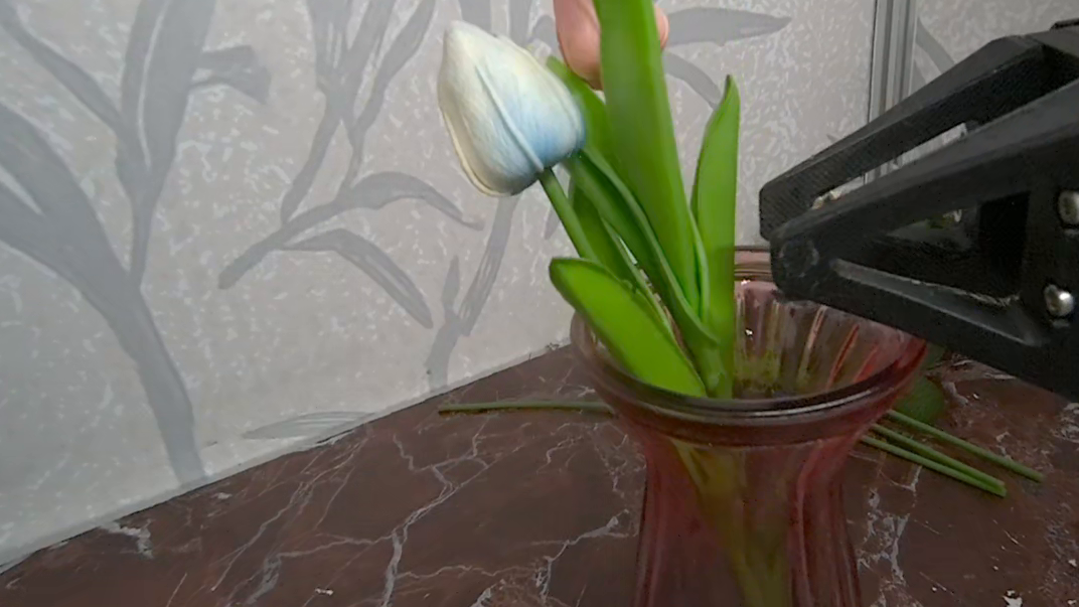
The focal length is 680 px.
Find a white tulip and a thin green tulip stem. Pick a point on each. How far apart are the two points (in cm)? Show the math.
White tulip: at (513, 116), depth ≈ 17.5 cm
Thin green tulip stem: at (554, 187), depth ≈ 19.0 cm
Gap across the image ≈ 1.8 cm
Depth gap = 19.0 − 17.5 = 1.5 cm
Distance = √(gap across the image² + depth gap²) = √(1.8² + 1.5²) = 2.3 cm
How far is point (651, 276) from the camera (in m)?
0.20
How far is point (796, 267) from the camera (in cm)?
17.0
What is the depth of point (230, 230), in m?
0.51
